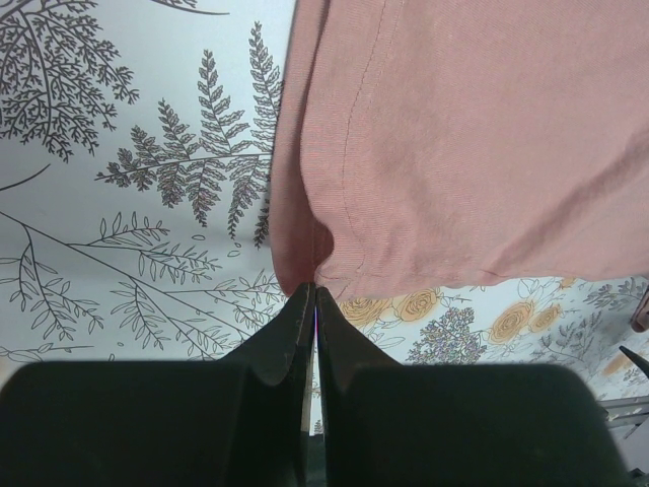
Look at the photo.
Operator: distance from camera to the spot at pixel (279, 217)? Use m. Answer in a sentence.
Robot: The range from the camera to the spot at pixel (279, 217) is 0.161 metres.
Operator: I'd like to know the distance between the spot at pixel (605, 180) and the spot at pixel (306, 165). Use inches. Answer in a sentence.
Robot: The real-world distance between the spot at pixel (605, 180) and the spot at pixel (306, 165) is approximately 7.2 inches.
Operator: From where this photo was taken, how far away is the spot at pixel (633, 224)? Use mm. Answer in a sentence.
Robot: The spot at pixel (633, 224) sits 263 millimetres from the camera.
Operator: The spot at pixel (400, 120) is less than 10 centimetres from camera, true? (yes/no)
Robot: no
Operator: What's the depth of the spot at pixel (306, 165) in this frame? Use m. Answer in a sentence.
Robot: Looking through the camera, the spot at pixel (306, 165) is about 0.150 metres away.
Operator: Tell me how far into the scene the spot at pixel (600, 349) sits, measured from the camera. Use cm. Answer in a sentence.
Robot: Measured from the camera, the spot at pixel (600, 349) is 40.2 centimetres away.
